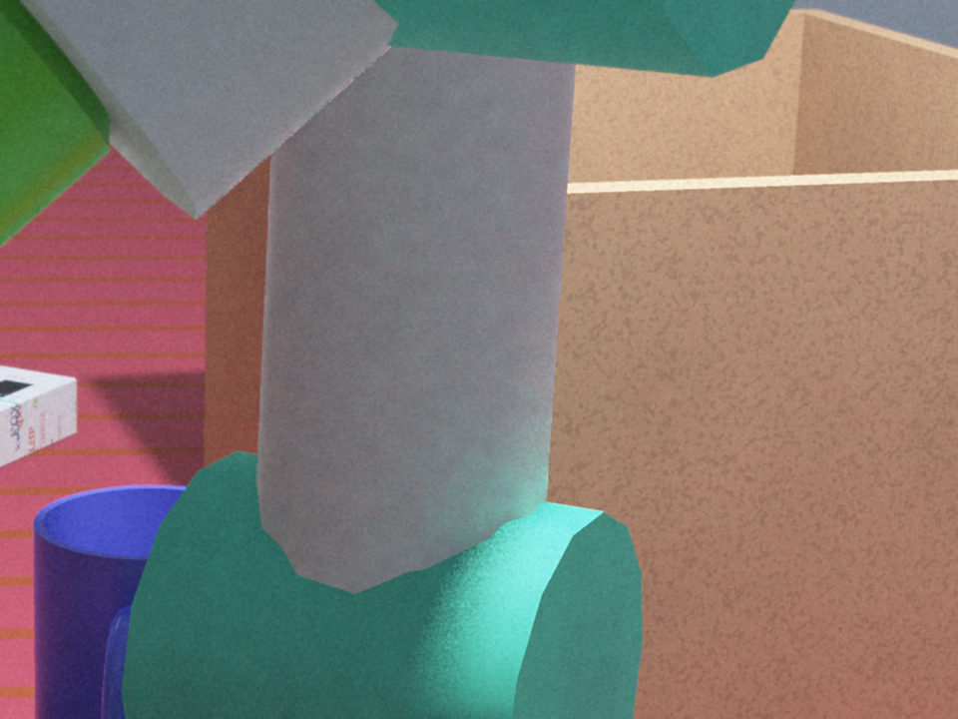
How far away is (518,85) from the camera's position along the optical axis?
64.1 centimetres

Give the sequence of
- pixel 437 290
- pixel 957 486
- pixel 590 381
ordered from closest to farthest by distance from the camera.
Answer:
pixel 437 290
pixel 590 381
pixel 957 486

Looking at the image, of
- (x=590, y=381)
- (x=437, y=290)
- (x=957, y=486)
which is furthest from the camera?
(x=957, y=486)

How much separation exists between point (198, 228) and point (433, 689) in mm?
1123

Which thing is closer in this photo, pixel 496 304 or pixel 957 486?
pixel 496 304

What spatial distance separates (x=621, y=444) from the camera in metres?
0.803

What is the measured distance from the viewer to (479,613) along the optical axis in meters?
0.648

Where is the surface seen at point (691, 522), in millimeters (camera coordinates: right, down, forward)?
(68, 52, 819)

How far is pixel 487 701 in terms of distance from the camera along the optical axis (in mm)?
640

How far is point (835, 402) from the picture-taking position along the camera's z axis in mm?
826

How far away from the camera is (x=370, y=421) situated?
0.651 metres

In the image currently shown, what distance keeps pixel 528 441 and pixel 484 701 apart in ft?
0.234

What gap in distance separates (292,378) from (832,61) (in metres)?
0.590

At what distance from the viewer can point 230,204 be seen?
1.116 meters

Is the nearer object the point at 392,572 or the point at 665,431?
the point at 392,572

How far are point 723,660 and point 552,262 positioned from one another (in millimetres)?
217

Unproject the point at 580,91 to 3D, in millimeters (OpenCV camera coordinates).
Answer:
(47, -124, 1188)

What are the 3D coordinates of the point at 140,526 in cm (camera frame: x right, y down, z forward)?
(-11.3, 5.6, 85.9)

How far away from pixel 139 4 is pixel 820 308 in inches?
20.48

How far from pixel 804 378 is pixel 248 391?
34.8 cm

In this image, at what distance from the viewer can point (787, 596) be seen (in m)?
0.838

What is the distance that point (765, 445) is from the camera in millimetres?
821
